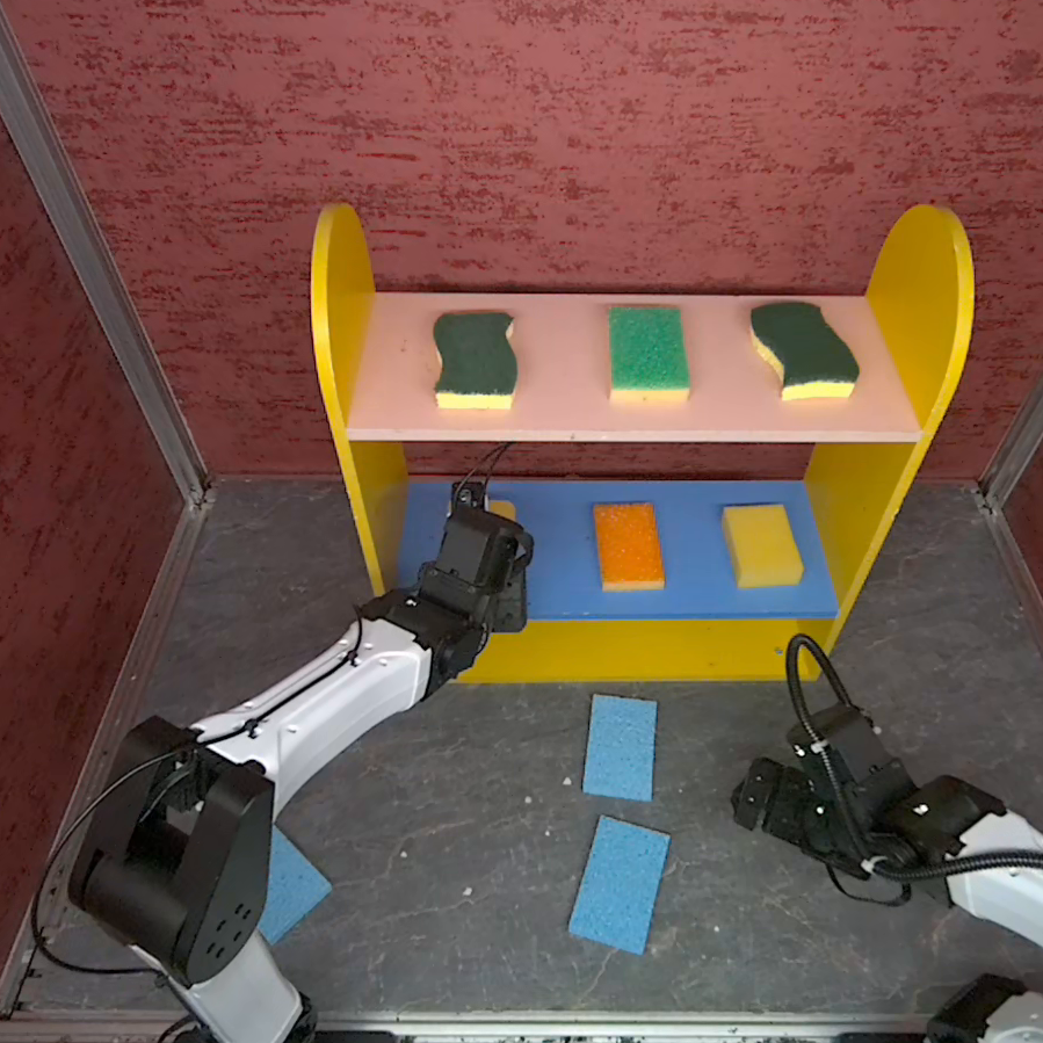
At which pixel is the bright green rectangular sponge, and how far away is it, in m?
(649, 363), 0.732 m
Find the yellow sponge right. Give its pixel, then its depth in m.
(766, 551), 0.941 m
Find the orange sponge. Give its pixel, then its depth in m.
(629, 540), 0.959 m
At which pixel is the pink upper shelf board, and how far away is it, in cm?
(562, 343), 77.7 cm
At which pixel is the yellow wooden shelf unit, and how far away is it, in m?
(342, 268), 0.640 m
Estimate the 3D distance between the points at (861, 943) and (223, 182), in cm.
104.8
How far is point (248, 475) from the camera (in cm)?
126.0
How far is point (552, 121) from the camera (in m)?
0.86
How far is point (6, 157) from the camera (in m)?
0.86
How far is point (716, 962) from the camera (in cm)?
82.9
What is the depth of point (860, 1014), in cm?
81.0
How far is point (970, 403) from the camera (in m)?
1.16
